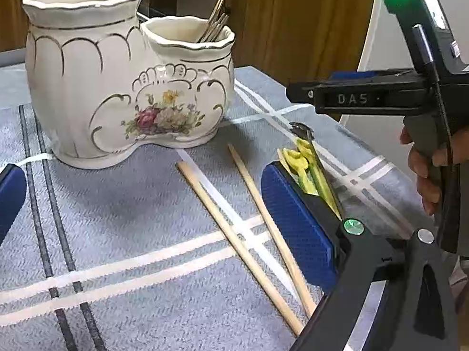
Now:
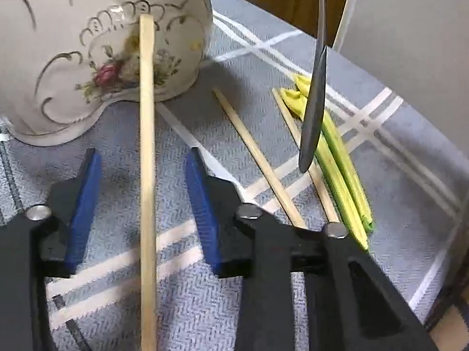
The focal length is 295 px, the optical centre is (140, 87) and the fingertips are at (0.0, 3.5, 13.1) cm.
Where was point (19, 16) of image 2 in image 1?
[91, 60]
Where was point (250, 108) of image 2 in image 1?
[256, 162]
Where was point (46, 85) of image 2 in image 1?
[99, 117]
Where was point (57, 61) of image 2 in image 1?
[112, 99]
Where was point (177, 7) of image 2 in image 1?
[207, 73]
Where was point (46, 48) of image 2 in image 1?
[106, 88]
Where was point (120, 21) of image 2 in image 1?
[162, 78]
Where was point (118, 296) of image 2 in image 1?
[129, 288]
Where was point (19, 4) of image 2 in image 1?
[93, 51]
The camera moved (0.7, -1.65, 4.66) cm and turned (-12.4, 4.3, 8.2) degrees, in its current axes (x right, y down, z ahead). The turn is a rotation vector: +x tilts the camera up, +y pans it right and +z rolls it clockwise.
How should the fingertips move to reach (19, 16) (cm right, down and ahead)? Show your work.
Match in image 1: (91, 60)
Lens distortion: too large to triangulate
Depth by eye: about 12.2 cm
Right of the camera: about -5.4 cm
Down from the camera: about -3.2 cm
From the fingertips = (right, down, depth) - fingertips = (-5.4, -3.2, 12.2) - (0.0, 3.5, 13.1) = (-5.4, -6.7, -0.9) cm
Between the fingers? no
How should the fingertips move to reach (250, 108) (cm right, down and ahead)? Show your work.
Match in image 1: (256, 162)
Lens distortion: too large to triangulate
Depth by eye: about 20.4 cm
Right of the camera: about 8.0 cm
Down from the camera: about 1.6 cm
From the fingertips = (right, down, depth) - fingertips = (8.0, 1.6, 20.4) - (0.0, 3.5, 13.1) = (8.0, -1.9, 7.3) cm
Between the fingers? no
